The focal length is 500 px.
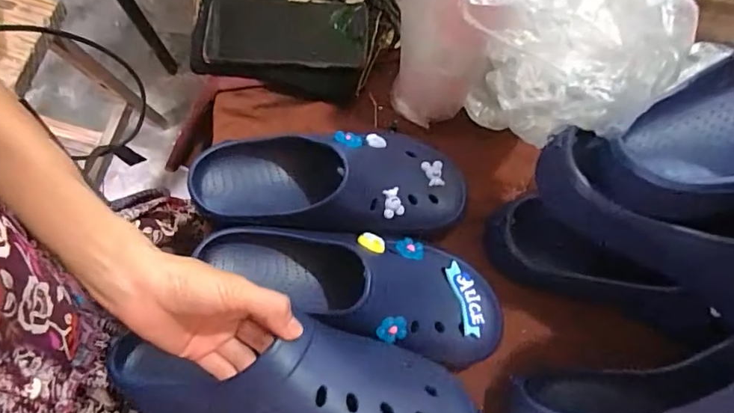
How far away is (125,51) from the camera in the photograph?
4.210 ft

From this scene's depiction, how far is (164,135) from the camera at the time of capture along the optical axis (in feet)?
3.895

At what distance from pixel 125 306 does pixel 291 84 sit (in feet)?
1.020

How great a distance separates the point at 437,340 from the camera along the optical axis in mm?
427

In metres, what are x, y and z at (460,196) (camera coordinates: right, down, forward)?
(0.084, -0.008, 0.485)

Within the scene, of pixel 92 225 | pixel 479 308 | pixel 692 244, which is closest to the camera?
pixel 92 225

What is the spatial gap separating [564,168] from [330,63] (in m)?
0.248

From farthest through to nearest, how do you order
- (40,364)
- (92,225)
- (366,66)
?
(366,66), (92,225), (40,364)

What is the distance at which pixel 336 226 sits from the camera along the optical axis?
46.4cm

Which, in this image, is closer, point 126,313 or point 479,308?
point 126,313

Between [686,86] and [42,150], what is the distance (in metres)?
0.462

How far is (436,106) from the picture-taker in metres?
0.552

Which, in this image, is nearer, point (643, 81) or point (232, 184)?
point (643, 81)

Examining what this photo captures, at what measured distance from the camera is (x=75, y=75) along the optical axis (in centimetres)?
121.5

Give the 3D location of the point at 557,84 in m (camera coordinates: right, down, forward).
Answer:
(0.125, -0.081, 0.365)

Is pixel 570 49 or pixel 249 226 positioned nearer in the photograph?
pixel 570 49

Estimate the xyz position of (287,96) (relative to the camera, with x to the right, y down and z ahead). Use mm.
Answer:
(-89, -118, 541)

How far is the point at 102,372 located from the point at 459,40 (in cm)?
42.4

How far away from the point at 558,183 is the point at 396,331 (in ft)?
0.557

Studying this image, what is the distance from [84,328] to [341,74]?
0.339 m

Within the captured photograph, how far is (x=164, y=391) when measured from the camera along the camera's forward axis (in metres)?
0.363

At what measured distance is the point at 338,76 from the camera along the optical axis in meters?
0.518

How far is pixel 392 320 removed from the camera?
1.315ft
